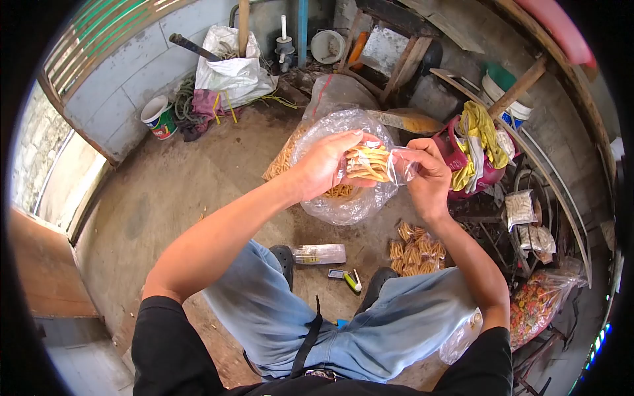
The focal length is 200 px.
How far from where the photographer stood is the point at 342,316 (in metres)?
0.696

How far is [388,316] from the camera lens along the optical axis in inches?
14.89

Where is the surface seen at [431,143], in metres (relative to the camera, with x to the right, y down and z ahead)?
(0.164, -0.091, 0.256)

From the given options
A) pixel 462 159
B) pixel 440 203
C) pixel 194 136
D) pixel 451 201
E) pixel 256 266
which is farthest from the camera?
pixel 451 201

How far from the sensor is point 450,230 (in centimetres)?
26.3

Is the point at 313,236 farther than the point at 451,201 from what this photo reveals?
No

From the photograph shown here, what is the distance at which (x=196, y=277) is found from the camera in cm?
21.7

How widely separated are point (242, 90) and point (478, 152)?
1067mm

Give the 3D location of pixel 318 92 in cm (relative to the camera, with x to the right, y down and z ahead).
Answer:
(-0.9, -51.3, 81.7)

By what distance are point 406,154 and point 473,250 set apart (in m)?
0.189

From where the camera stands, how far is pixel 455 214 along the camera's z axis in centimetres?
93.7

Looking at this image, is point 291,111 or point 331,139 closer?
point 331,139

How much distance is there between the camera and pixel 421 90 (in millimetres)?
901

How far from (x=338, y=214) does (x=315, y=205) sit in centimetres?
8.9

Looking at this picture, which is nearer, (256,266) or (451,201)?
(256,266)

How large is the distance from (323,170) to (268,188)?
73 mm

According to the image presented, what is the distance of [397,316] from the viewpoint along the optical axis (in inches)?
14.30

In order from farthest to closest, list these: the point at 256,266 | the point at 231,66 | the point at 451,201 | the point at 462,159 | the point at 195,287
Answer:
1. the point at 451,201
2. the point at 231,66
3. the point at 462,159
4. the point at 256,266
5. the point at 195,287

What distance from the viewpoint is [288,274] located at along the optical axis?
26.69 inches

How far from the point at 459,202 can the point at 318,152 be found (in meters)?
1.020

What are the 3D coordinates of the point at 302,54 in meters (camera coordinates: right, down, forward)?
(-0.105, -0.928, 0.983)

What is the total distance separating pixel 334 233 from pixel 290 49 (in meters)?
1.133

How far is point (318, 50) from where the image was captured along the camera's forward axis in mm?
1091
